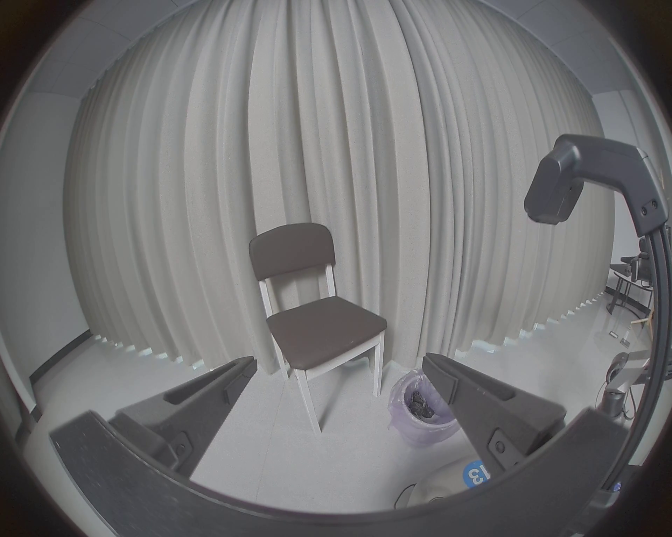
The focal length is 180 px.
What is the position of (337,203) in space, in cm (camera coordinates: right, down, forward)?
(1.2, -28.8, 75.6)

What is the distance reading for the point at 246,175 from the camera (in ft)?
2.290

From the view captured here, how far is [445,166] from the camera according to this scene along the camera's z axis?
612 mm

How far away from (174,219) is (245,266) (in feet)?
1.461

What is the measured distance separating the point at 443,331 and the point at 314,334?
2.234ft

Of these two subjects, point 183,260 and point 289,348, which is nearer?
point 289,348

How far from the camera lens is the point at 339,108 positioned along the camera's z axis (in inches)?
24.36

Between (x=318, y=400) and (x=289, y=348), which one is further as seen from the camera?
(x=318, y=400)

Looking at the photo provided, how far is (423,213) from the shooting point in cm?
68.3

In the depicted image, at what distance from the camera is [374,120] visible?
0.576 meters

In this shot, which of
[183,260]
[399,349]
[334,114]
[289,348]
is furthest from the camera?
[399,349]

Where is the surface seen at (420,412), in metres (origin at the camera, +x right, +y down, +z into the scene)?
(0.296, 0.497, 0.493)

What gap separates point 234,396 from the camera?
0.068m

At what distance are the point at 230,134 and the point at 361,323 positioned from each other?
0.942 metres

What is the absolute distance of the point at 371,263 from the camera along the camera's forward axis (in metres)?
0.738

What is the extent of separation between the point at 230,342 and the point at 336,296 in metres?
0.644

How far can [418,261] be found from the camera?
2.466 feet

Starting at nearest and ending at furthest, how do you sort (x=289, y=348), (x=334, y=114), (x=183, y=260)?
1. (x=289, y=348)
2. (x=334, y=114)
3. (x=183, y=260)

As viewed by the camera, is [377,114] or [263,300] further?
[263,300]

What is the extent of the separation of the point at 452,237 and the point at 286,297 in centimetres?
82.6

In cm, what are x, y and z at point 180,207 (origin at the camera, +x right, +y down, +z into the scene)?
(-73.8, -29.6, 67.1)

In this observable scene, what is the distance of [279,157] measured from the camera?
694mm

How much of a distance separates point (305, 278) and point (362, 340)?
1.466 feet
